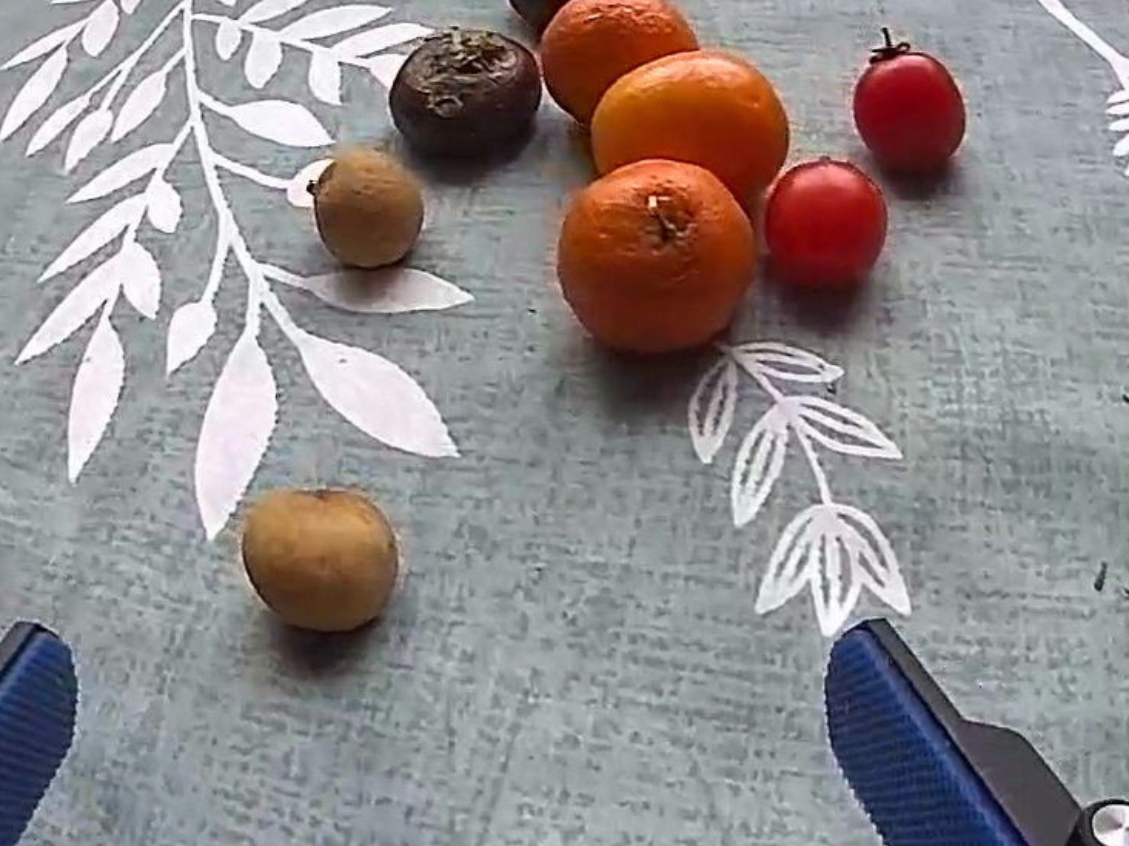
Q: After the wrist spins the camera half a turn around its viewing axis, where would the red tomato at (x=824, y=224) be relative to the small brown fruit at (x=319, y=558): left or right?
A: Left
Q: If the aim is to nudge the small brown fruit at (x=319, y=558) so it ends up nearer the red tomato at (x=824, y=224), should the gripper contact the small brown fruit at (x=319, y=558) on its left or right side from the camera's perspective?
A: Left
